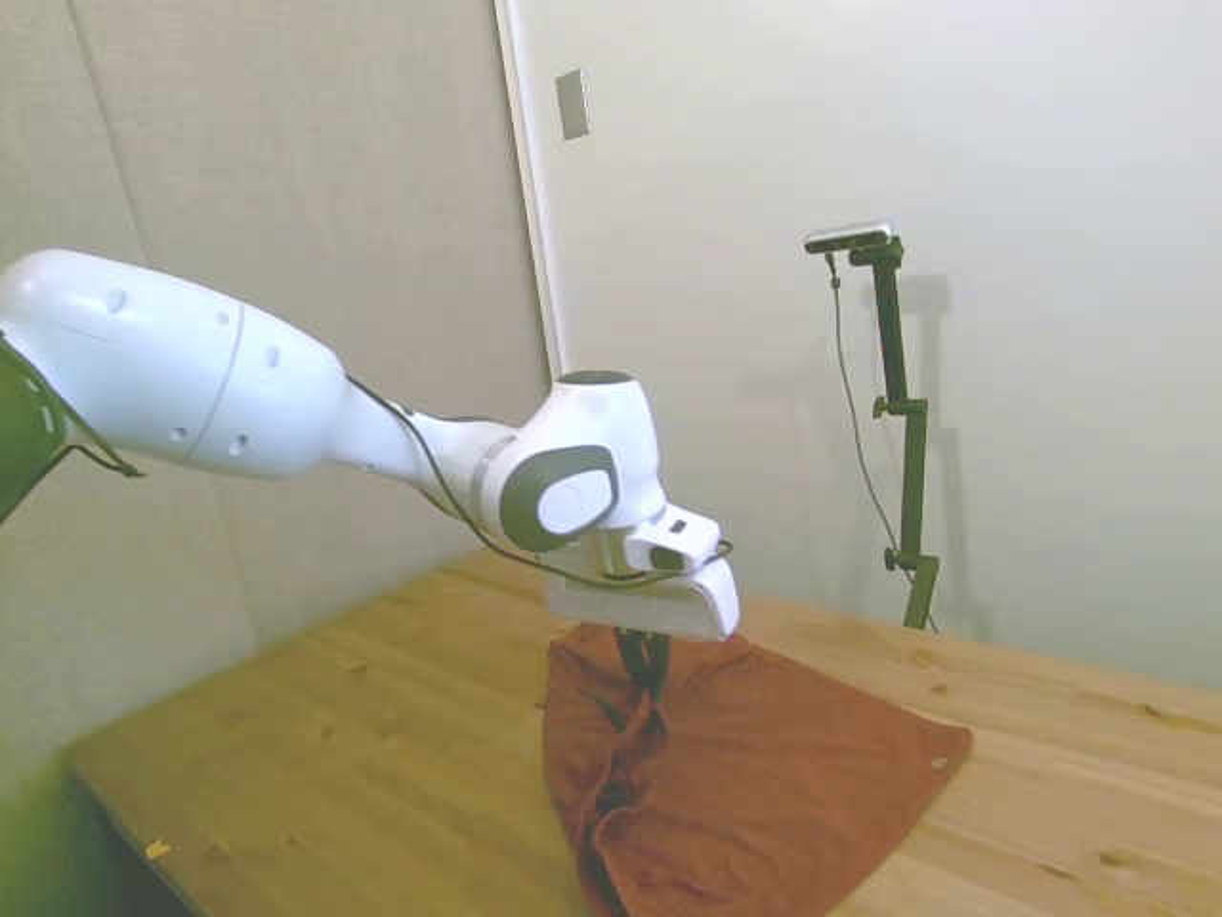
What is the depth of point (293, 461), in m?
0.489
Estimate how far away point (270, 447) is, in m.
0.471
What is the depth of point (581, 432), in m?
0.625
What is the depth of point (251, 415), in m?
0.454
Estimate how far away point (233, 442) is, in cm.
45.8
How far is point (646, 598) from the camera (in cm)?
71.5
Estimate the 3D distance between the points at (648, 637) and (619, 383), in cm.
26.0
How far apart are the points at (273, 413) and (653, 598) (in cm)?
38.3
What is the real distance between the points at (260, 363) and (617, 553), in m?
0.341
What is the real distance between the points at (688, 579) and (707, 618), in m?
0.045
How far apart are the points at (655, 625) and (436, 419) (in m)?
0.280
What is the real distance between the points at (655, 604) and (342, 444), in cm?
31.5
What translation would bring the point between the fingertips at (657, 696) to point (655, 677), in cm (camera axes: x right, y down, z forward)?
-0.3, -2.7, -2.4
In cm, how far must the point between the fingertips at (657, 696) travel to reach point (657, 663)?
5.3
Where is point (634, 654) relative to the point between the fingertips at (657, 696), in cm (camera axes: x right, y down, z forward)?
-2.4, -4.9, -2.3
